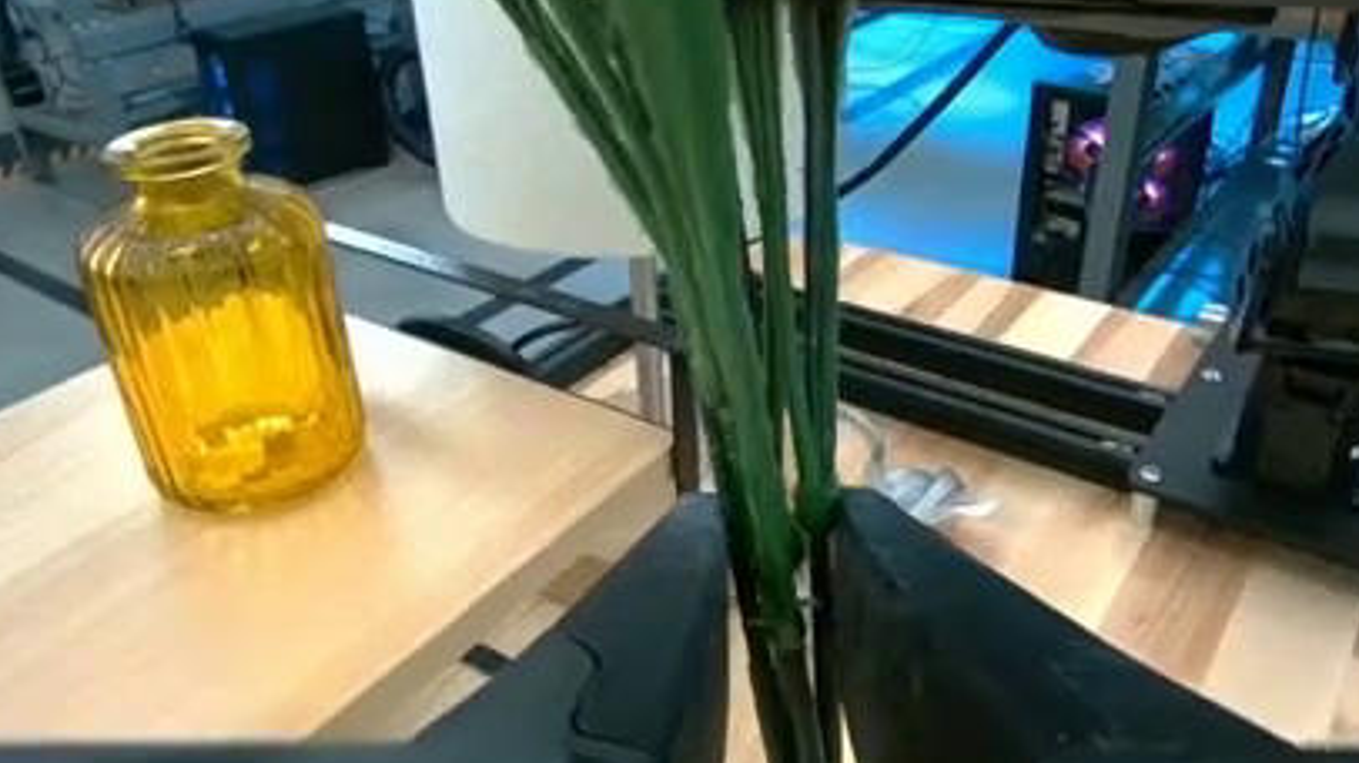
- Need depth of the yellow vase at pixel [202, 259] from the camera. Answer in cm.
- 26.6 centimeters
